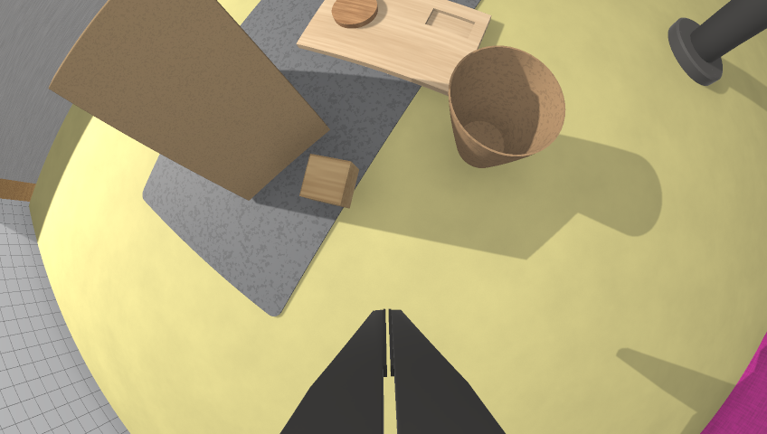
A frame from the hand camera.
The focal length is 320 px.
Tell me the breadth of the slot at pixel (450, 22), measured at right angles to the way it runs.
2 centimeters
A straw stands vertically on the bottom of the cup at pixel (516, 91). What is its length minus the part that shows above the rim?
10 centimeters
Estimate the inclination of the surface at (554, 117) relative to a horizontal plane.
84°
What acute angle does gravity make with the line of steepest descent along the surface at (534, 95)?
7°
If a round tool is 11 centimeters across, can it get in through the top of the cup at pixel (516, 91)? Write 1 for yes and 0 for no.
0
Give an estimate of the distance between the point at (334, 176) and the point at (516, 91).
15 centimeters
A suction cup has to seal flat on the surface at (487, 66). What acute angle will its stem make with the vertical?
83°
